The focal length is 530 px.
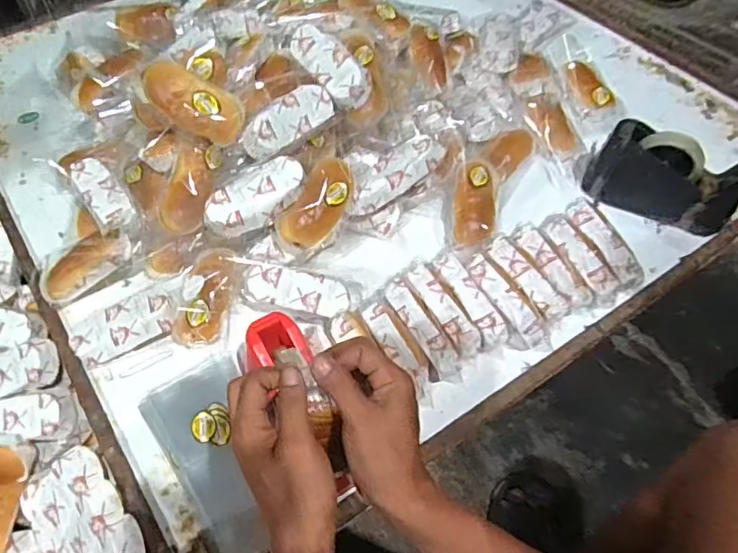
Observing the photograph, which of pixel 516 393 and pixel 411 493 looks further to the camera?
pixel 516 393

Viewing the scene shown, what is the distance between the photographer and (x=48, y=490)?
1.887 ft

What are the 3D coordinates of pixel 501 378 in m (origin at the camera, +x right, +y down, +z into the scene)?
(0.168, 0.137, 0.730)

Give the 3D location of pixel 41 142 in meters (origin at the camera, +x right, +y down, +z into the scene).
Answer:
(-0.595, -0.243, 0.890)

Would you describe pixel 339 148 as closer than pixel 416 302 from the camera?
No

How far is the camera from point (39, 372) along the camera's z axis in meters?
0.632

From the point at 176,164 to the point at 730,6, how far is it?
1911 mm

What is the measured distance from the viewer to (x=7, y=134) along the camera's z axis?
89.9cm

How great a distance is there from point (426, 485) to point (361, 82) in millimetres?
562

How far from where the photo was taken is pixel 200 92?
66.6 centimetres

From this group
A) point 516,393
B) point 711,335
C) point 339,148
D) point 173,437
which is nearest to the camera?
point 173,437

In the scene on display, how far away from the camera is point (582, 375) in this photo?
1.060 m

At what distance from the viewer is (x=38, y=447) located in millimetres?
645

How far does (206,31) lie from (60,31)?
1.930ft

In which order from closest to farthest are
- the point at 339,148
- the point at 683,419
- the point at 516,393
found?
1. the point at 516,393
2. the point at 339,148
3. the point at 683,419

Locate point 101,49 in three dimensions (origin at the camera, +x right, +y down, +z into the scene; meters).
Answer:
(-0.481, -0.406, 0.899)

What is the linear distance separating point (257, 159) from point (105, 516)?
0.471 meters

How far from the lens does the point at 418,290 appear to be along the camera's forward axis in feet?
2.358

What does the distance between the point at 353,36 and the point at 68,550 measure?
791 mm

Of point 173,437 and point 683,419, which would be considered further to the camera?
point 683,419

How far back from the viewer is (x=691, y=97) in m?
1.112

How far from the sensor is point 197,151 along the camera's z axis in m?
0.711

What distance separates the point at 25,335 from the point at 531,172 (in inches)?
32.43
